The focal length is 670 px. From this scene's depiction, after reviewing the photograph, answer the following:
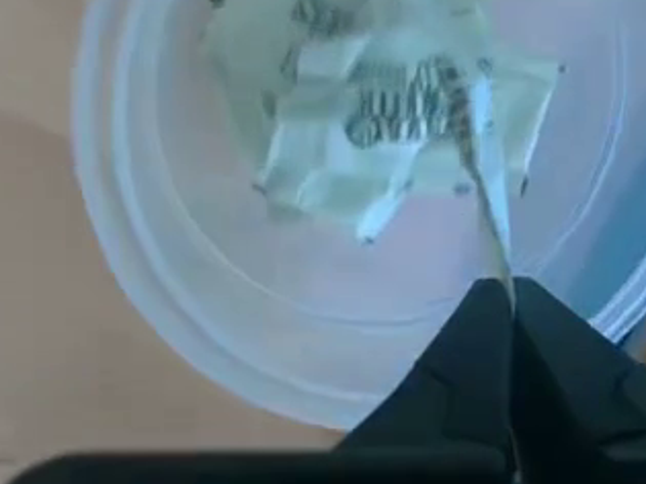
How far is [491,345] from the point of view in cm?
7.6

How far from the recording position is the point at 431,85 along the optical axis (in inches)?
5.53

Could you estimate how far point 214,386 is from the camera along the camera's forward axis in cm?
21.0

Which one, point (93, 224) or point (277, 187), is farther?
point (93, 224)

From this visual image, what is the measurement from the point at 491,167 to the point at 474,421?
3.81 inches

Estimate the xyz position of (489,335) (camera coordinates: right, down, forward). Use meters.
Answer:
(0.020, 0.011, 0.079)

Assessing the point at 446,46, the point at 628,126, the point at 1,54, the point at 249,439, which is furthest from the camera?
the point at 249,439

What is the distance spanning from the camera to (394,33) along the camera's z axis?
138mm

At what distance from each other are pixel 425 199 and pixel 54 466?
0.551 feet

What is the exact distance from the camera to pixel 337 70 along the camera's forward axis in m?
0.14

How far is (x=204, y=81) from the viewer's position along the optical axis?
0.18 m

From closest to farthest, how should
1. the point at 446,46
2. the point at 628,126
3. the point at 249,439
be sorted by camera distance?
the point at 446,46
the point at 628,126
the point at 249,439

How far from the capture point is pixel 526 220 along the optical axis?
0.20 meters

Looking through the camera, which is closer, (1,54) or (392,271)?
(1,54)

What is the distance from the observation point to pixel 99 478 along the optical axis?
3.8 centimetres

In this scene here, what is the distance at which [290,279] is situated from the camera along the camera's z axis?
0.661ft

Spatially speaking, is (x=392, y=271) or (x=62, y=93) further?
(x=392, y=271)

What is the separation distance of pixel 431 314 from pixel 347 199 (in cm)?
7.4

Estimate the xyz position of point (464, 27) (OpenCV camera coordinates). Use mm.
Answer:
(31, -47, 141)

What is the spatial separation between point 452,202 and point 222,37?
8.6cm

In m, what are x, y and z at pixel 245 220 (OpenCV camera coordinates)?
(-0.021, -0.006, 0.193)

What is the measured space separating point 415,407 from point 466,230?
146 mm

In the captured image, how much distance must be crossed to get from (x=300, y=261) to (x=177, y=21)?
7.4cm
